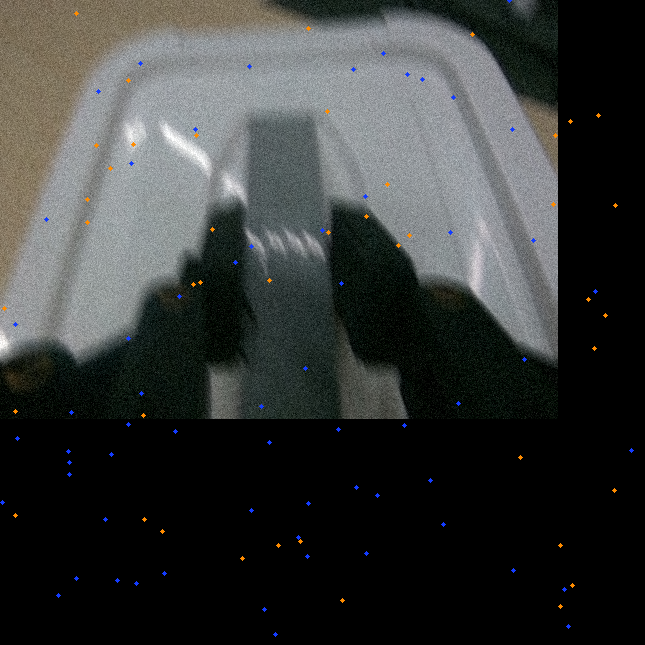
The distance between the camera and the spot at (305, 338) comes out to 0.085 m.
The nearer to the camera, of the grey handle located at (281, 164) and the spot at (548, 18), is the grey handle located at (281, 164).
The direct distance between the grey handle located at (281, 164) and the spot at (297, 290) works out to 0.041 m.
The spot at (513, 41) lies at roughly 1.329 m from the camera.
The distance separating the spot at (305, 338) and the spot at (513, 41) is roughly 1.588 m.
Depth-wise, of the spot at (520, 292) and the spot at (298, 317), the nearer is the spot at (298, 317).
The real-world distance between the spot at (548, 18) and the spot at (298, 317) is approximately 1.739 m.
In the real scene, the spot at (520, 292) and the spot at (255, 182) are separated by 0.084 m, point to point.
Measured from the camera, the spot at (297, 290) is 0.091 m away.
